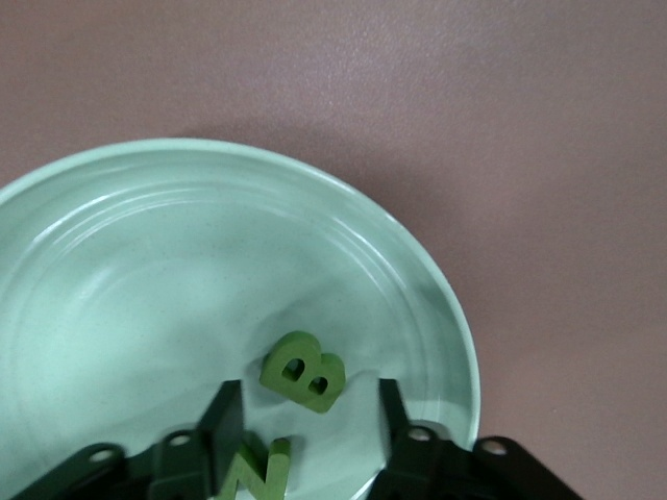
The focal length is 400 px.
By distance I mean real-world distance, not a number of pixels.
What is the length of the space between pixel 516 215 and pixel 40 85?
0.177m

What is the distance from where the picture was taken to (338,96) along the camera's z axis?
142 mm

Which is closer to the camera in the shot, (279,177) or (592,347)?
(279,177)

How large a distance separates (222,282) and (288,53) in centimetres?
8.5

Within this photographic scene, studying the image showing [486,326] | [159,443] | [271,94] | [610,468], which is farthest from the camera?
[610,468]

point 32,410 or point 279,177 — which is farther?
point 32,410

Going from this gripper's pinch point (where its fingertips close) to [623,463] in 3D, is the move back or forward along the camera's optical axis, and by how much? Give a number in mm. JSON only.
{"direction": "forward", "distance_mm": 23}

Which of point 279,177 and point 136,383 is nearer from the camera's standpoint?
point 279,177

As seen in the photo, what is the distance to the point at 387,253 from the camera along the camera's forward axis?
14.0cm

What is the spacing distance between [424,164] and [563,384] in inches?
4.56

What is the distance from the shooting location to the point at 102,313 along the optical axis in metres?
0.153

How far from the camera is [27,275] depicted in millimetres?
144

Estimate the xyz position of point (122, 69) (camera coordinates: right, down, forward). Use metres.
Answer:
(-0.073, -0.062, 0.136)

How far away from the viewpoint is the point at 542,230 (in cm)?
15.7

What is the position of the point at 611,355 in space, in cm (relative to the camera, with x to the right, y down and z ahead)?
(11.9, 4.5, 17.3)

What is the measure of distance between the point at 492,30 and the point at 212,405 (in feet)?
0.528

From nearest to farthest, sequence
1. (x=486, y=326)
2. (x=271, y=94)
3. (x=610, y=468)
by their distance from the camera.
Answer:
(x=271, y=94) < (x=486, y=326) < (x=610, y=468)

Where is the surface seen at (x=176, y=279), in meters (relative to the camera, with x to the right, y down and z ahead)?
(-0.060, 0.011, 0.151)

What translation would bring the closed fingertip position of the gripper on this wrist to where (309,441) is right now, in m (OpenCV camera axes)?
(-0.001, 0.021, 0.007)

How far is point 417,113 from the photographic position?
0.474 feet

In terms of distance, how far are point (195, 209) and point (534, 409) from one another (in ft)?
0.543

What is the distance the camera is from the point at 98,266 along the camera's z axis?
14.8cm

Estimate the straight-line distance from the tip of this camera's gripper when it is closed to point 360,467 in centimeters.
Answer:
4.1

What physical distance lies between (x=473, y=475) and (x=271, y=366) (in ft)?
0.263

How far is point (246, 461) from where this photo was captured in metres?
0.164

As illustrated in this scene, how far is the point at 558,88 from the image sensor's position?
0.474 feet

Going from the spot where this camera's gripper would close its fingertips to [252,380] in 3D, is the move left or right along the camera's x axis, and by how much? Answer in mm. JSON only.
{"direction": "left", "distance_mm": 23}
